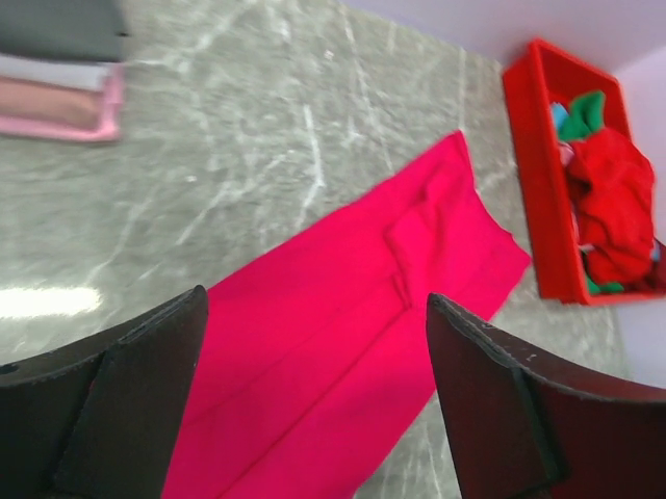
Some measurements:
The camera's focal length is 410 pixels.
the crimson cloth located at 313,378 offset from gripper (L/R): 1.3 cm left
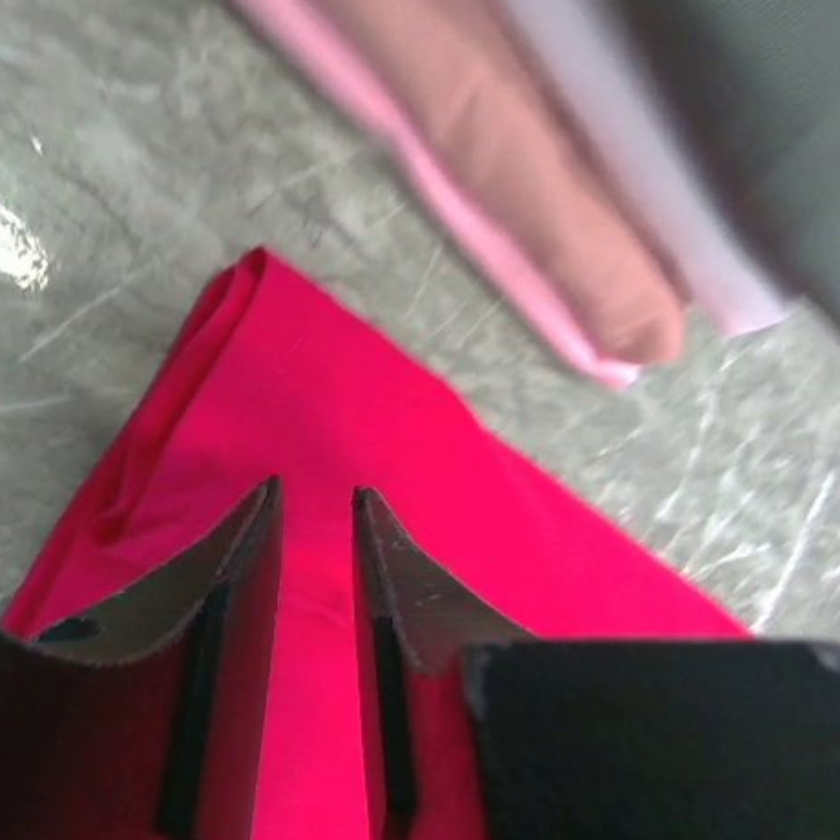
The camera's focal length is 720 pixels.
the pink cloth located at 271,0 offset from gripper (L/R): 1.3 cm left
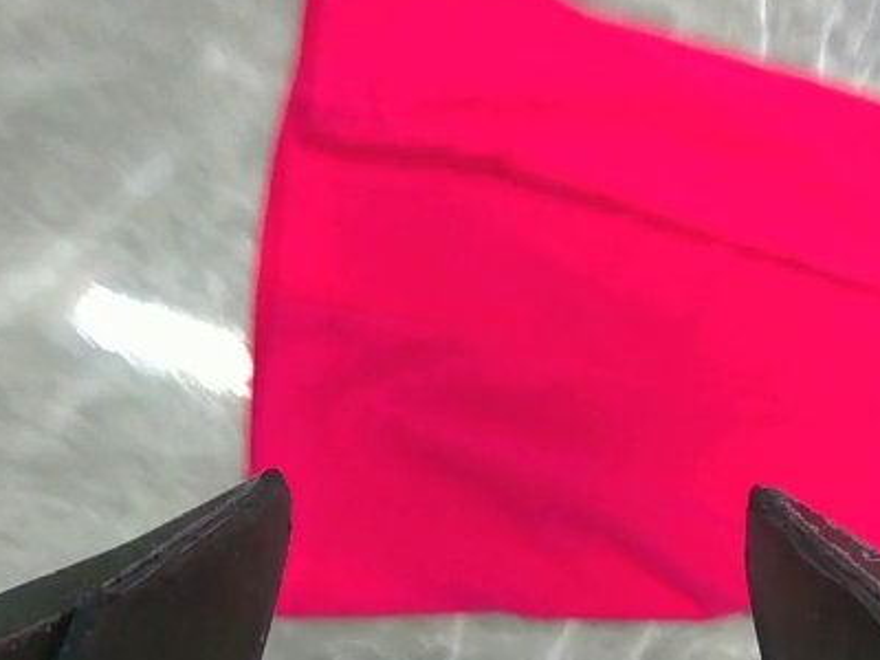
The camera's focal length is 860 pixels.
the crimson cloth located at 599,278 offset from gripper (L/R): 2.4 cm right
